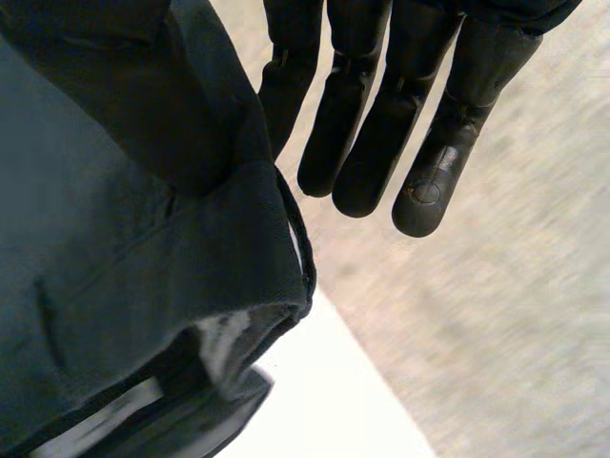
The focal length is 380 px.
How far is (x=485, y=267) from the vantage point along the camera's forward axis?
593mm

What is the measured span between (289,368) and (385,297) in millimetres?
279

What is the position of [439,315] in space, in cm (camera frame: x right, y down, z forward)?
(23.1, 14.9, 62.6)

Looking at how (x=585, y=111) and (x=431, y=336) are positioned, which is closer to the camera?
(x=585, y=111)

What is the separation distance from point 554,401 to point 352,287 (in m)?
0.350

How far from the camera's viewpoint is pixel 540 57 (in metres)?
0.551

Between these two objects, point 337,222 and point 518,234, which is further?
point 337,222

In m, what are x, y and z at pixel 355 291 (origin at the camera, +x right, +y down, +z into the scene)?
(0.098, 0.120, 0.690)

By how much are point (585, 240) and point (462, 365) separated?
265 mm

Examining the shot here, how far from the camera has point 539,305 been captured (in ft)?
1.844

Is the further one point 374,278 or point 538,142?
point 374,278

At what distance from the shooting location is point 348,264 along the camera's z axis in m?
0.694

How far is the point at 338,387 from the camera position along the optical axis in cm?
49.4

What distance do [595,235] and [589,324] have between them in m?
0.130

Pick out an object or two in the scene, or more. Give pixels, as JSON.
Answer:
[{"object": "pinched cloth", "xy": [115, 239]}]

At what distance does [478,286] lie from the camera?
0.598 meters

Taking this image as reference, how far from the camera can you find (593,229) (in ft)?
1.740

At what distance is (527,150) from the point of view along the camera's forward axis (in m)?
0.564
